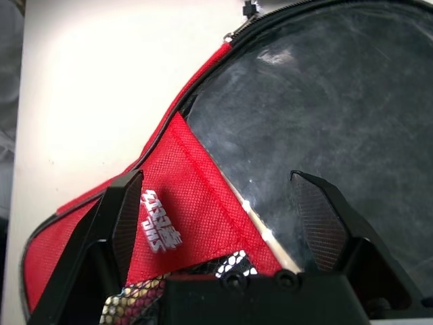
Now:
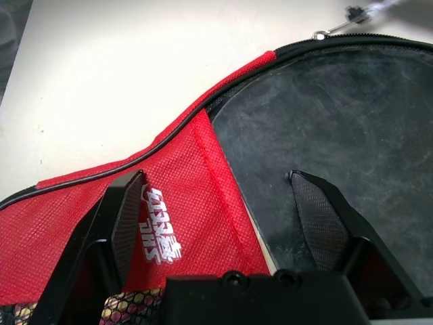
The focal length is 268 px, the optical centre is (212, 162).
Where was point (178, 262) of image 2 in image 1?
[180, 247]
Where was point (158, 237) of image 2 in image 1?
[159, 230]
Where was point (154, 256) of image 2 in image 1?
[159, 246]
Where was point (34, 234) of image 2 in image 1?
[59, 249]
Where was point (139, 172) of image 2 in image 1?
on the gripper
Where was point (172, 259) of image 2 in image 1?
[175, 246]
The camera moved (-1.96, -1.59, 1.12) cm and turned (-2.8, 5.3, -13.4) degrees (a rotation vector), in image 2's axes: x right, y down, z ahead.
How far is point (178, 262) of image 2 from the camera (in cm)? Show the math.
Same point in image 1: (180, 247)
Lens distortion: small
Without the rotation = (180, 247) rotated by (2.8, -5.3, 13.4) degrees = (138, 222)
Disparity in x = 138 - 178 = -40 px
Pixels from centre = 138 - 212 = -74 px
Depth = (focal length · move right - pixels from centre · move ahead) / disparity = (268 · (-1.96) - (-74) · 1.12) / (-40) = (-525.28 - (-82.88)) / (-40) = -442.4 / (-40) = 11.1 cm
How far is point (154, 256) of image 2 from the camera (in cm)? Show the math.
Same point in image 1: (159, 246)
Lens distortion: small
Without the rotation = (159, 246) rotated by (2.8, -5.3, 13.4) degrees = (117, 216)
Disparity in y = 216 - 256 = -40 px
Pixels from centre = 216 - 162 = 54 px
Depth = (focal length · move down - pixels from centre · move ahead) / disparity = (268 · (-1.59) - 54 · 1.12) / (-40) = (-426.12 - 60.48) / (-40) = -486.6 / (-40) = 12.2 cm
